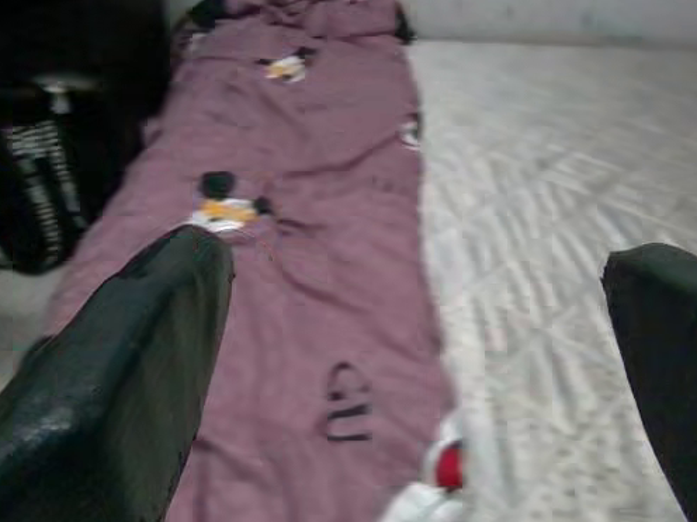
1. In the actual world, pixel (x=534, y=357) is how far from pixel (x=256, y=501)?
31 cm
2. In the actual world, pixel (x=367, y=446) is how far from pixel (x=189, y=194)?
45 cm
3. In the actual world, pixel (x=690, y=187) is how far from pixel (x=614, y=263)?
84 cm
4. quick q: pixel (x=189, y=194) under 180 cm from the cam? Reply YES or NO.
YES
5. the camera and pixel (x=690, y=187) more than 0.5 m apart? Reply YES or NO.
YES
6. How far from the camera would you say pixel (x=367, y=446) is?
45 cm
